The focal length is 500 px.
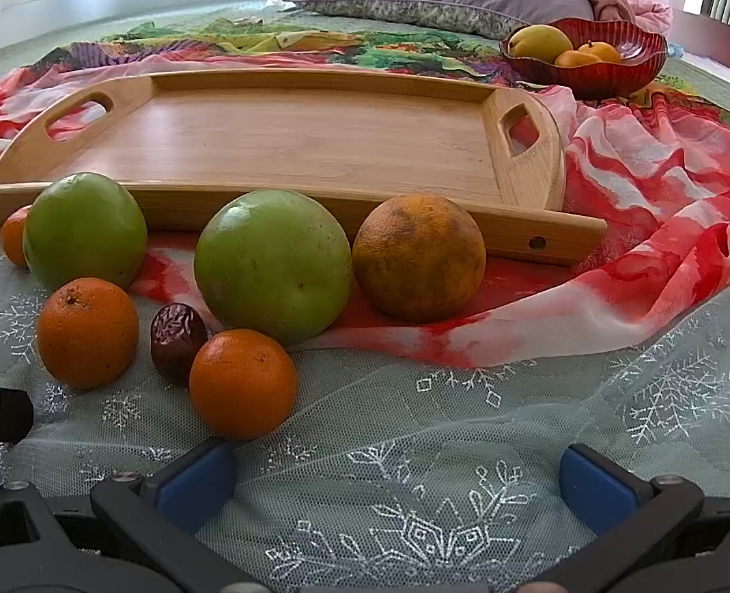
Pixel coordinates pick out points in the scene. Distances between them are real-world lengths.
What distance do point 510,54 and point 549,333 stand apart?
0.518 metres

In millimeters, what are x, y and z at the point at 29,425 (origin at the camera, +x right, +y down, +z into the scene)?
(-114, 41, 140)

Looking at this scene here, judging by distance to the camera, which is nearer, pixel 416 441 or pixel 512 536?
pixel 512 536

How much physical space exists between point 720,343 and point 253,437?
188mm

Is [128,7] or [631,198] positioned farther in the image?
[128,7]

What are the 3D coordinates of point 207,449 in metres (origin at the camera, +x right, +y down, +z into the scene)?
(-0.040, 0.038, 0.119)

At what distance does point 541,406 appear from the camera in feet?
0.507

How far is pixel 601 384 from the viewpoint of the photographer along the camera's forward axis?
0.161 m

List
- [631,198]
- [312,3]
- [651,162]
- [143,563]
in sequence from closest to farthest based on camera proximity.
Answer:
[143,563]
[631,198]
[651,162]
[312,3]

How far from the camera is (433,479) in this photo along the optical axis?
134 millimetres

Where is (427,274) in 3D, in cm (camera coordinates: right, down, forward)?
(2.2, -0.8, 18.0)

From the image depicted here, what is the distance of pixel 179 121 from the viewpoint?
365 millimetres

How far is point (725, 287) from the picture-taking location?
20.7 centimetres

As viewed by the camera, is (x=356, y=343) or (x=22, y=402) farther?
(x=356, y=343)

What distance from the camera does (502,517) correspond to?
0.408 feet

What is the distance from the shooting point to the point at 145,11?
1507 mm

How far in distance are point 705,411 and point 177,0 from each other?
79.01 inches

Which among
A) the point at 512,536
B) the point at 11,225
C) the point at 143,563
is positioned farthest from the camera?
the point at 11,225

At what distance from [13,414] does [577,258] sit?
0.772 ft

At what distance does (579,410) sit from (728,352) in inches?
3.44

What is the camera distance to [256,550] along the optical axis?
4.61 inches

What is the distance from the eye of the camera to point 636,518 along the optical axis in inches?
2.67

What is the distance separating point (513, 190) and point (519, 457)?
0.549 feet
